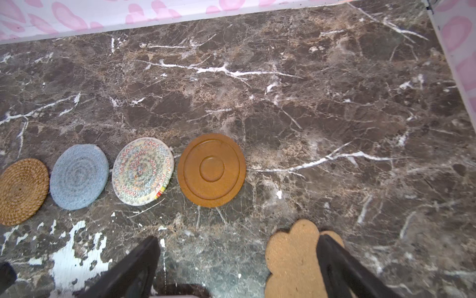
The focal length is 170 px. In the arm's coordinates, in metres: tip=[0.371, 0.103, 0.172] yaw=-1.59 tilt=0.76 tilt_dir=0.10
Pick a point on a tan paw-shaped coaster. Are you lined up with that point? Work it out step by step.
Tan paw-shaped coaster: pixel (295, 279)
Where the gripper would land, going straight down: (247, 218)
Gap right in the picture ≈ 0.061 m
Gap up in the picture ≈ -0.071 m
Picture right, in the arm's axes = (cos(yaw), sin(yaw)) = (cos(-1.59), sin(-1.59)) = (-0.019, -1.000)
Picture up, in the arm's axes = (-sin(yaw), cos(yaw)) = (1.000, -0.019)
Move = gap right * picture right + gap up * picture up = 0.061 * (-0.019, -1.000) + (-0.071) * (1.000, -0.019) = (-0.072, -0.060) m
Target = tip + move = (0.371, 0.103) + (-0.072, -0.060) = (0.299, 0.043) m
Length of the move = sqrt((-0.072)^2 + (-0.060)^2) = 0.094 m
Lined up (within 0.02 m)? 0.094 >= 0.02, so no
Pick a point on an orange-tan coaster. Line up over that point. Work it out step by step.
Orange-tan coaster: pixel (212, 165)
Where the gripper would land, going straight down: (247, 218)
Gap right in the picture ≈ -0.053 m
Gap up in the picture ≈ 0.075 m
Picture right, in the arm's axes = (cos(yaw), sin(yaw)) = (cos(-1.59), sin(-1.59)) = (-0.019, -1.000)
Picture up, in the arm's axes = (-sin(yaw), cos(yaw)) = (1.000, -0.019)
Move = gap right * picture right + gap up * picture up = -0.053 * (-0.019, -1.000) + 0.075 * (1.000, -0.019) = (0.076, 0.052) m
Target = tip + move = (0.371, 0.103) + (0.076, 0.052) = (0.447, 0.155) m
Length of the move = sqrt(0.076^2 + 0.052^2) = 0.092 m
Already lined up (within 0.02 m)? 0.092 >= 0.02, so no
